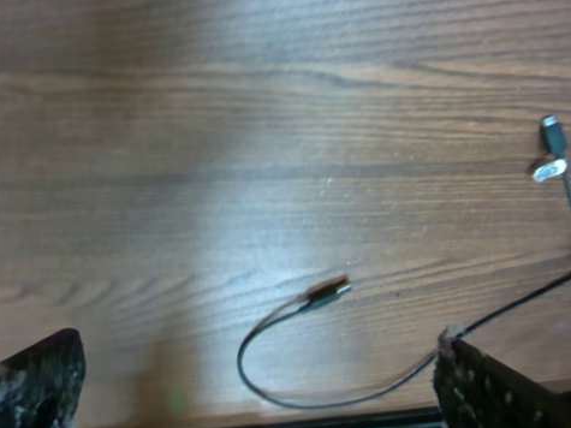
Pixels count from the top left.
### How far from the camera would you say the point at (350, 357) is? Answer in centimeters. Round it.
39 cm

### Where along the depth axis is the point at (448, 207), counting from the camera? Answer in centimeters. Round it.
33 cm

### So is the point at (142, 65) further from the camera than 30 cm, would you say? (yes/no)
No

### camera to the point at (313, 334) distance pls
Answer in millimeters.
372 mm

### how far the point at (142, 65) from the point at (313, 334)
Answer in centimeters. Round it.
27 cm

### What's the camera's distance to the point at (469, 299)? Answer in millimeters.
381 mm

